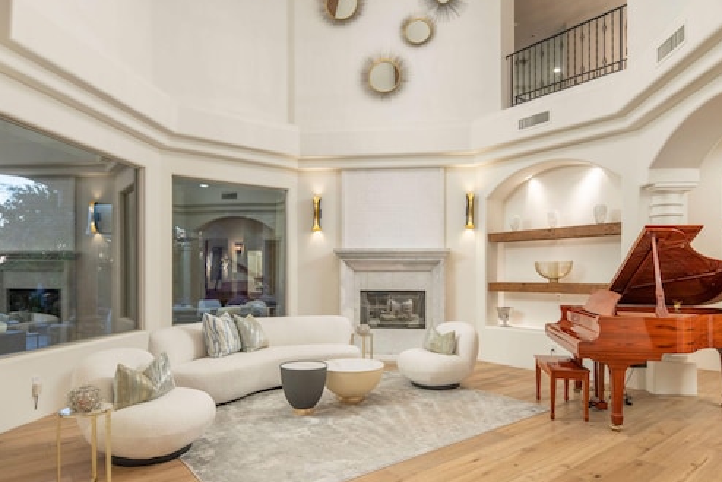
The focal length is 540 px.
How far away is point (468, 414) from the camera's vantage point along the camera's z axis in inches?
194

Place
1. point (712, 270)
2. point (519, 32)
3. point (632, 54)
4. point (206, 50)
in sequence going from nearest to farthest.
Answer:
point (712, 270) < point (632, 54) < point (206, 50) < point (519, 32)

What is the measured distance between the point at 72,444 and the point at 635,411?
4.88 metres

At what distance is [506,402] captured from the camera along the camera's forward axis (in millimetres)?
5332

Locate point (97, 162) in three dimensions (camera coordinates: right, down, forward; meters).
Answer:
(-2.85, -0.85, 5.84)

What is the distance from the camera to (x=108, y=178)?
6.07m

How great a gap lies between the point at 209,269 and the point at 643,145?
5.63 metres

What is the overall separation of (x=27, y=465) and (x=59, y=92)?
315 centimetres

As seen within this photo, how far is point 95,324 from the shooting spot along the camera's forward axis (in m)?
5.86

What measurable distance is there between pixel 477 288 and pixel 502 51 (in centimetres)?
351

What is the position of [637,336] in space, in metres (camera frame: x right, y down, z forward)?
(2.26, 0.78, 4.39)

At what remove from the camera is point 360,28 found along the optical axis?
822 centimetres

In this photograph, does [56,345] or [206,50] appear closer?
[56,345]

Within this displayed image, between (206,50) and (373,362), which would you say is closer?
(373,362)

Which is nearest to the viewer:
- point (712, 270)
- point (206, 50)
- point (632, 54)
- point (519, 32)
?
point (712, 270)

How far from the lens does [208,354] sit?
5818mm

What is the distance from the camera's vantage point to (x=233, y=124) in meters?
7.36

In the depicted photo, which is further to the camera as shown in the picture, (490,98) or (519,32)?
(519,32)

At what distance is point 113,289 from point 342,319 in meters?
2.73

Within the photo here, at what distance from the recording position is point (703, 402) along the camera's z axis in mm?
5403

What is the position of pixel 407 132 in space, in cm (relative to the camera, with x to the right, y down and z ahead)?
(68, -161, 786)

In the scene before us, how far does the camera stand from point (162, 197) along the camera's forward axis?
6883 millimetres

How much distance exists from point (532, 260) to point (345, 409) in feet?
12.8
